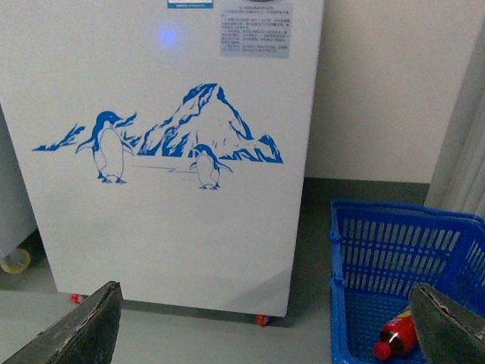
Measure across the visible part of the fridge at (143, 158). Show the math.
Real size ≈ 52.6 cm
Edge pixels: (18, 158), (305, 158)
Apparent size = 305 − 18 = 287 px
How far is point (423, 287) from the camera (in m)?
0.10
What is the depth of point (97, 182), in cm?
65.2
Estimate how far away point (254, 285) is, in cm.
73.0
